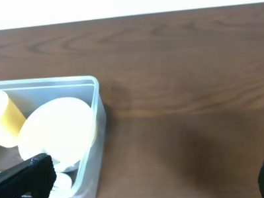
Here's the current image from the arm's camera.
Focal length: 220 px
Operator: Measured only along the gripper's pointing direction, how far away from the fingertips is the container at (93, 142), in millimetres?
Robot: Only counting the approach direction, the container at (93, 142) is forward of the fingertip plane by 183mm.
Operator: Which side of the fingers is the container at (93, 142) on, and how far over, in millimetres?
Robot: The sideways correction needed to align the end effector with the container at (93, 142) is 89mm to the left.
